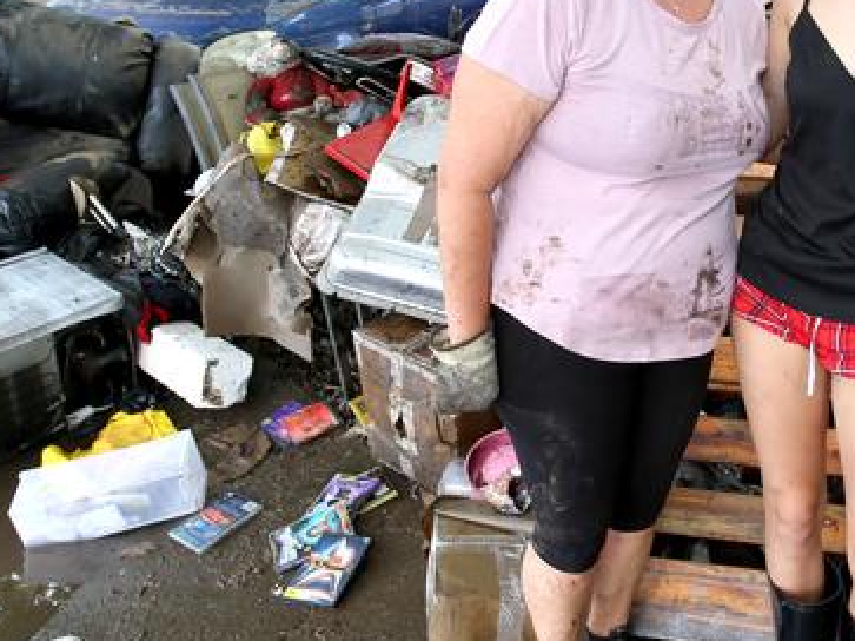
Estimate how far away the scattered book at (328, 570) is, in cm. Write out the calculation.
Edge pixels: (273, 594), (371, 539)
Physical size ~ 31.4 cm
Size in pixels = sqrt((371 - 273)**2 + (594 - 539)**2) = 112 px
Focal length ~ 1020 px
Depth = focal length * physical size / size in pixels = 1020 * 31.4 / 112 = 286.0 cm
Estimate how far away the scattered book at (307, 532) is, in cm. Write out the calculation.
Edge pixels: (271, 554), (349, 510)
Physical size ~ 26.6 cm
Size in pixels = sqrt((349 - 271)**2 + (554 - 510)**2) = 90 px
Depth = focal length * physical size / size in pixels = 1020 * 26.6 / 90 = 301.5 cm
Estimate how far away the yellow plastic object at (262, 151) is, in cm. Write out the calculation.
Edge pixels: (264, 120), (264, 176)
Physical size ~ 21.3 cm
Size in pixels = 176 - 120 = 56 px
Depth = focal length * physical size / size in pixels = 1020 * 21.3 / 56 = 388.0 cm
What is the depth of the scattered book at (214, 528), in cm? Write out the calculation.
Edge pixels: (181, 546), (251, 499)
Physical size ~ 26.0 cm
Size in pixels = sqrt((251 - 181)**2 + (546 - 499)**2) = 84 px
Depth = focal length * physical size / size in pixels = 1020 * 26.0 / 84 = 315.7 cm
